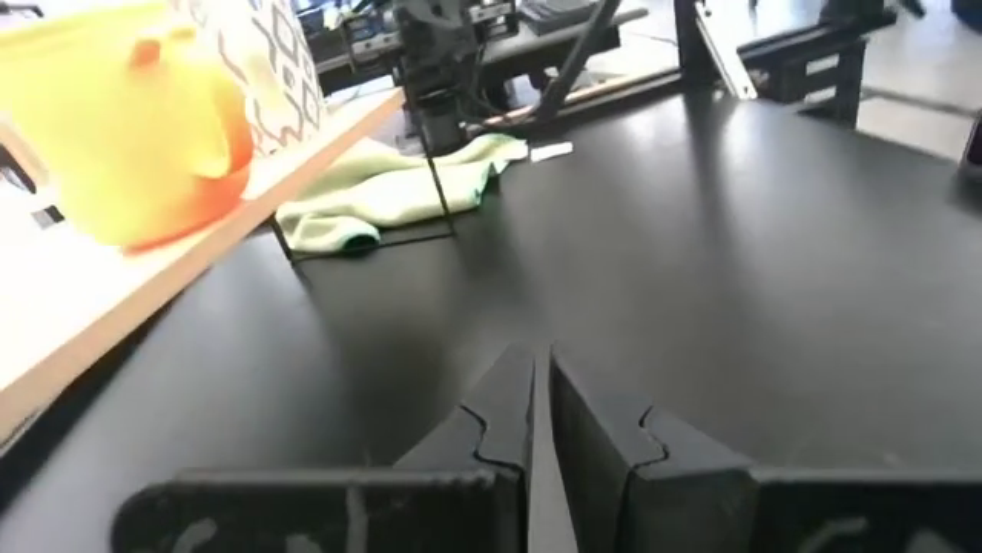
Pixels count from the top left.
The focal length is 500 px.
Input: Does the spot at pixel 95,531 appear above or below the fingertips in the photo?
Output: below
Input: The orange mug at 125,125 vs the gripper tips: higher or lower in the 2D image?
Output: higher
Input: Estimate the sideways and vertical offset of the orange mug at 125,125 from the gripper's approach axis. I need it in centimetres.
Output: 15.8 centimetres to the left; 4.7 centimetres up
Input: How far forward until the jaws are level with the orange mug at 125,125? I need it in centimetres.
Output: around 10.8 centimetres
